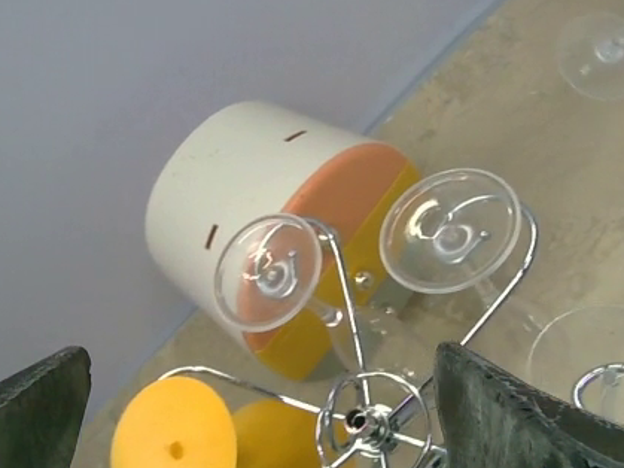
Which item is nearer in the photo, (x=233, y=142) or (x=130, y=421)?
(x=130, y=421)

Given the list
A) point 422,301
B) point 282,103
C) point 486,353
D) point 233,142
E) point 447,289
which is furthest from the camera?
point 282,103

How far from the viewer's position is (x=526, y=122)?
714 millimetres

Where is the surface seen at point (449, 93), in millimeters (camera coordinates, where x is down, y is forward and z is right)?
(-188, 790, 183)

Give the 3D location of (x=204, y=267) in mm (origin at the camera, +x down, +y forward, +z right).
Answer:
(29, 496, -93)

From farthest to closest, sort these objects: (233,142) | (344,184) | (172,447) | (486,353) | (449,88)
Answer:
(449,88) > (486,353) > (233,142) > (344,184) > (172,447)

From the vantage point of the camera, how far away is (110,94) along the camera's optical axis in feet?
1.94

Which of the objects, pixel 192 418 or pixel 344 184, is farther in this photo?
pixel 344 184

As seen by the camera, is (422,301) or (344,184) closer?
(344,184)

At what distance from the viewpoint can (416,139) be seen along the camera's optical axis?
30.40 inches

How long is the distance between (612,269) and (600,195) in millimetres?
87

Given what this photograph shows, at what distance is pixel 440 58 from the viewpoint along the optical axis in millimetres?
830

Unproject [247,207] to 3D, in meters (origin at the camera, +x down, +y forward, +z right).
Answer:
(-0.021, 0.474, -0.053)

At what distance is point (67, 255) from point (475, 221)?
0.50m

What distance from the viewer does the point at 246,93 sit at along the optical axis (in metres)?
0.69

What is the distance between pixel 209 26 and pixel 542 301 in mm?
450

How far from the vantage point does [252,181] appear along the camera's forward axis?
19.15 inches

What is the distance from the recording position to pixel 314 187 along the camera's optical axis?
0.46 metres

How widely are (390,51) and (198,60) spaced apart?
287 millimetres

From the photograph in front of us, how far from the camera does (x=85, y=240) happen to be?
646 millimetres

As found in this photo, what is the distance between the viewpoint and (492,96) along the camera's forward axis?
0.76 m

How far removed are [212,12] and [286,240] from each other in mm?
390

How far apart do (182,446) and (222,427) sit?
26 millimetres
